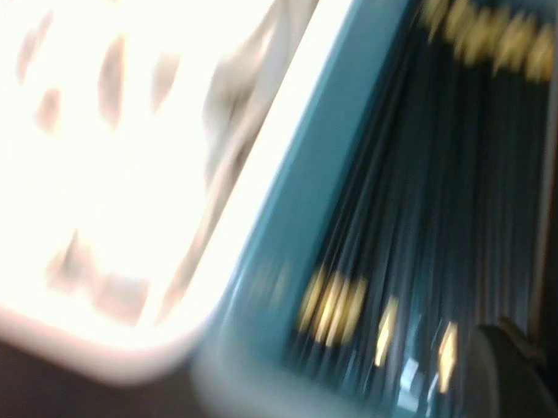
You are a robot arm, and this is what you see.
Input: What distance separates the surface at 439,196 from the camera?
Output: 33.2 centimetres.
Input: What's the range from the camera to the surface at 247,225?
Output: 24.6 centimetres.
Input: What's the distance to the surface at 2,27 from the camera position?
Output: 29.0 centimetres.
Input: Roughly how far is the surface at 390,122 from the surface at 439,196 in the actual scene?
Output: 5.7 centimetres.
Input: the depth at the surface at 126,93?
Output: 27.0 centimetres.
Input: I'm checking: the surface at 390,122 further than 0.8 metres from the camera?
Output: No.
